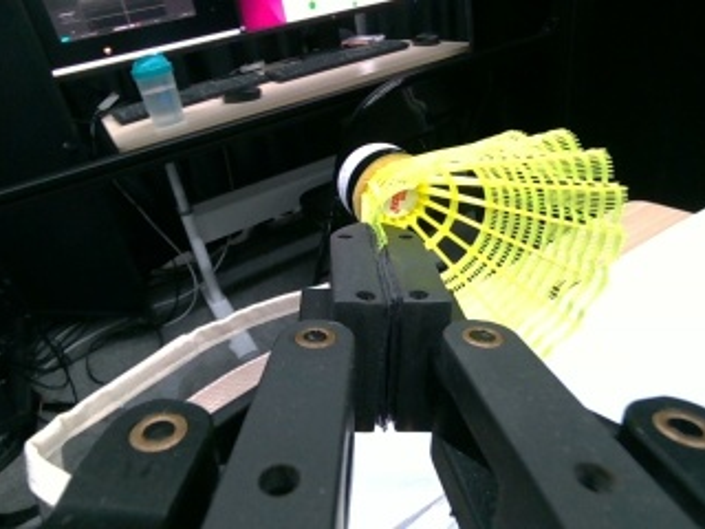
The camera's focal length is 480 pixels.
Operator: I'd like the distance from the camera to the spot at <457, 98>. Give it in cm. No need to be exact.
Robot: 131 cm
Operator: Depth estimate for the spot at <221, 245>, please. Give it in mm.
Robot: 1895 mm
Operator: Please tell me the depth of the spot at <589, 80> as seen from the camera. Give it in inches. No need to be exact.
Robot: 53 in
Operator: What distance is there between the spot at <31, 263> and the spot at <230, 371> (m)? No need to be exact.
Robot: 1.61 m
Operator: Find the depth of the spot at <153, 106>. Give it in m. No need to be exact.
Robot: 1.11 m
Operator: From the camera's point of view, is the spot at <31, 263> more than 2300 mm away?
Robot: nope
